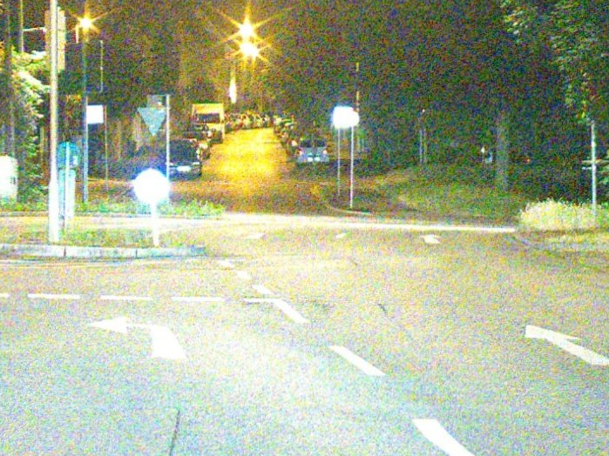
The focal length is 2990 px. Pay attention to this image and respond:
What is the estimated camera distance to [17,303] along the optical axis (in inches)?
1075

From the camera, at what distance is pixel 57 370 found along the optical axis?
20097mm

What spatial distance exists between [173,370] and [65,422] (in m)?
3.66

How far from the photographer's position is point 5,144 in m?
74.3

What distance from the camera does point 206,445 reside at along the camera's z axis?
1548 cm

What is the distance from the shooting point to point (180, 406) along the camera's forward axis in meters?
17.4

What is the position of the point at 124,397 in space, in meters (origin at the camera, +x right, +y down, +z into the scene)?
(-1.09, 1.01, 18.02)

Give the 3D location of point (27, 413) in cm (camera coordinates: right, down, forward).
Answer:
(-157, 105, 1693)

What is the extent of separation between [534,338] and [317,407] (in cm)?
712

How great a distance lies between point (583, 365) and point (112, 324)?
5.02 meters

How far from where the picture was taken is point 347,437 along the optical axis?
1615cm

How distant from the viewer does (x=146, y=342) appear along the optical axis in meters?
22.8

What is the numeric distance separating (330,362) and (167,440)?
5.88 m

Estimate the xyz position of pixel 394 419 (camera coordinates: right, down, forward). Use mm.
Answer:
(511, 1082, 17050)

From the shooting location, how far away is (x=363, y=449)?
50.5 feet

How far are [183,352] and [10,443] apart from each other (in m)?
6.55

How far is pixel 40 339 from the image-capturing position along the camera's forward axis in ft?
74.6

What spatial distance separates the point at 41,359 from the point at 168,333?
3009 mm
